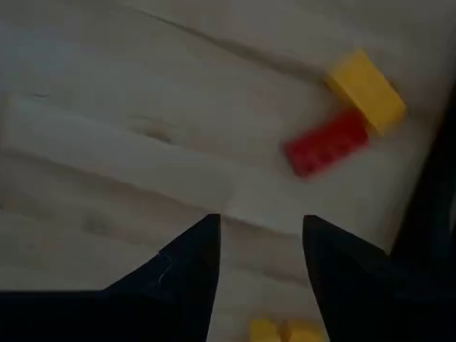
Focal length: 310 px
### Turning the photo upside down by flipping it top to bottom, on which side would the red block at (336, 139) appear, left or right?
right

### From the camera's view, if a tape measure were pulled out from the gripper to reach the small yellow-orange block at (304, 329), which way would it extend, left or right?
right

